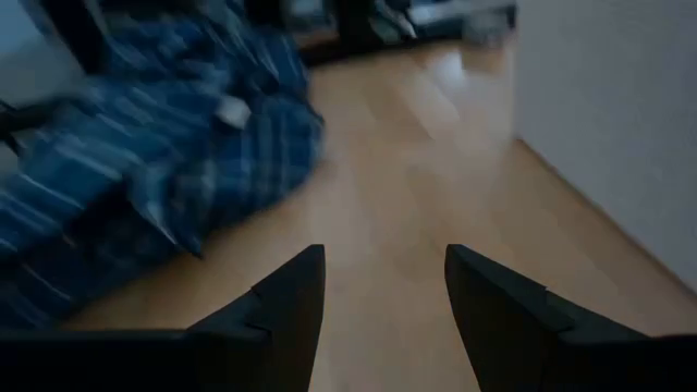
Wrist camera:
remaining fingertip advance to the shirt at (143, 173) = 0.115 metres.
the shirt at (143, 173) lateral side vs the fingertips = Left.
